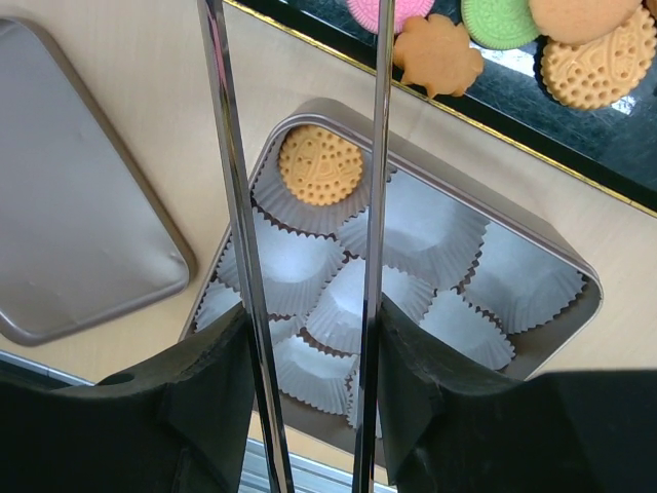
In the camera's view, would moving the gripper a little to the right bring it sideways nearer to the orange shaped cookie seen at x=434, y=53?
yes

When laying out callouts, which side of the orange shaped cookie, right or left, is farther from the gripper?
right

